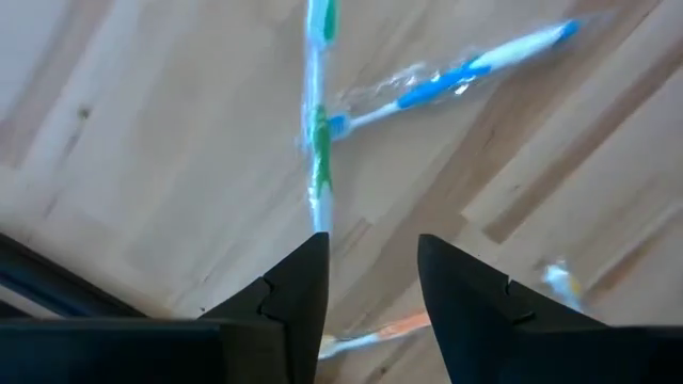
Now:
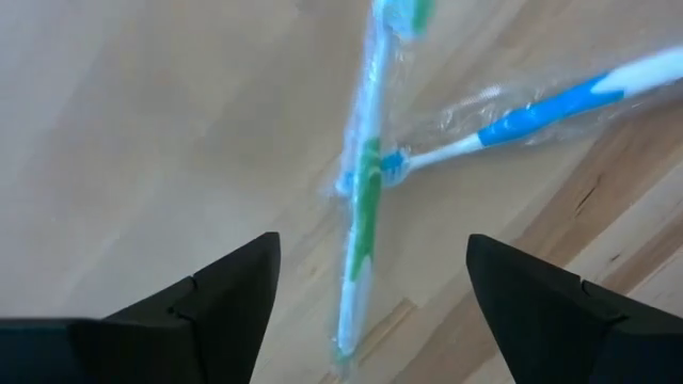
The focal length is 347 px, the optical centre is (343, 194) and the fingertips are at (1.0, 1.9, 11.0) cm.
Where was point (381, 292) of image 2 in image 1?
[343, 214]
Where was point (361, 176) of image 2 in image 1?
[313, 130]
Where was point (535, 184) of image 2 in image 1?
[445, 133]
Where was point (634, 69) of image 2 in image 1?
[498, 51]
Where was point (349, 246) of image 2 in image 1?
[313, 177]
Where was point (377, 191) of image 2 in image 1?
[327, 139]
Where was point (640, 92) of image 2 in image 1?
[502, 66]
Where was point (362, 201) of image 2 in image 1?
[316, 145]
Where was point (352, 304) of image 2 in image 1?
[322, 220]
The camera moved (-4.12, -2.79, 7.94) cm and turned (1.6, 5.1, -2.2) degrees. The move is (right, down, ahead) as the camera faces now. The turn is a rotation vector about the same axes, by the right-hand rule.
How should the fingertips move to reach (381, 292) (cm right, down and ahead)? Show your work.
Same point in image 1: (343, 214)
Lens distortion: small
Without the rotation = (343, 214) rotated by (-1.6, -5.1, 2.2) degrees = (311, 223)
Shift in x = 311 − 381 = -70 px
Pixels from centre = 311 − 343 = -32 px
Depth = (focal length × move right − pixels from centre × move ahead) / shift = (347 × (-4.12) − (-32) × 7.94) / (-70) = (-1429.64 − (-254.08)) / (-70) = -1175.56 / (-70) = 16.8 cm
Right of the camera = (x − centre x) × depth / focal length = (381 − 343) × 16.8 / 347 = 1.8 cm
Down from the camera = (y − centre y) × depth / focal length = (292 − 194) × 16.8 / 347 = 4.7 cm
From the fingertips = (right, down, depth) − fingertips = (1.8, 4.7, 16.8) − (1.0, 1.9, 11.0) = (0.8, 2.8, 5.8) cm
Would the fingertips close on that exact spot? no
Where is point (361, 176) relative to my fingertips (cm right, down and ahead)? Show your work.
Same point in image 1: (313, 130)
Lens distortion: small
Without the rotation = (313, 130) rotated by (-1.6, -5.1, 2.2) degrees = (284, 138)
Shift in x = 284 − 361 = -77 px
Pixels from centre = 284 − 343 = -59 px
Depth = (focal length × move right − pixels from centre × move ahead) / shift = (347 × (-4.12) − (-59) × 7.94) / (-77) = (-1429.64 − (-468.46)) / (-77) = -961.18 / (-77) = 12.5 cm
Right of the camera = (x − centre x) × depth / focal length = (361 − 343) × 12.5 / 347 = 0.6 cm
Down from the camera = (y − centre y) × depth / focal length = (176 − 194) × 12.5 / 347 = -0.6 cm
From the fingertips = (right, down, depth) − fingertips = (0.6, -0.6, 12.5) − (1.0, 1.9, 11.0) = (-0.4, -2.5, 1.5) cm
Would the fingertips close on that exact spot? no
